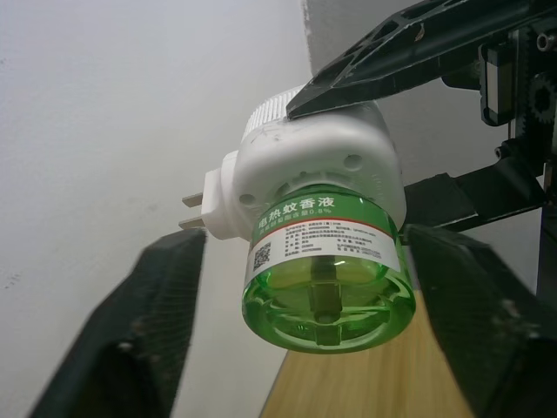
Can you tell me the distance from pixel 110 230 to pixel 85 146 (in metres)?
0.05

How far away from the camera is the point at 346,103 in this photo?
3.84 inches

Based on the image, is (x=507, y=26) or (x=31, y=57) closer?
(x=507, y=26)

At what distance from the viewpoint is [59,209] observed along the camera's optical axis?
162 millimetres

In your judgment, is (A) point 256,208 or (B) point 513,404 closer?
(B) point 513,404

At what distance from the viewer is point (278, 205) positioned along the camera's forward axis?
0.09 meters

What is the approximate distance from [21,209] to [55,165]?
0.03 m

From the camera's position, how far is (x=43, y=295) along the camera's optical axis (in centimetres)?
15.2

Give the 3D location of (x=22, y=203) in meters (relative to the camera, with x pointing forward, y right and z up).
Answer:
(0.147, -0.107, 0.002)

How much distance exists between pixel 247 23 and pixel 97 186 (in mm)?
280

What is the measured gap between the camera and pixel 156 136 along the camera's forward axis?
22.9 centimetres

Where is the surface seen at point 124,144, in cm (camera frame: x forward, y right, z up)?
(20.3, -8.8, 3.7)

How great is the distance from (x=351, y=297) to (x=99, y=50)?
0.19m

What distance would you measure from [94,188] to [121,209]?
0.82 inches

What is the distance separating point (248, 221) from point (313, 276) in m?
0.04

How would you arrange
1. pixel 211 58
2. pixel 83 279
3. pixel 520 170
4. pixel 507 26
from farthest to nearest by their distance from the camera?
pixel 211 58, pixel 83 279, pixel 520 170, pixel 507 26

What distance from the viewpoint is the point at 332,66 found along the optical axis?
0.333 ft

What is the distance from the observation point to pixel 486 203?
0.13 m

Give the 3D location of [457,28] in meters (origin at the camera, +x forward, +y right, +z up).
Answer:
(0.093, 0.050, 0.049)

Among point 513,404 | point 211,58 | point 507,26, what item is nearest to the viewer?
point 513,404

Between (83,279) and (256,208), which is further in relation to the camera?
(83,279)

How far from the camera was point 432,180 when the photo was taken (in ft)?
0.46

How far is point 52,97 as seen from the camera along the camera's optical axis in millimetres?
162
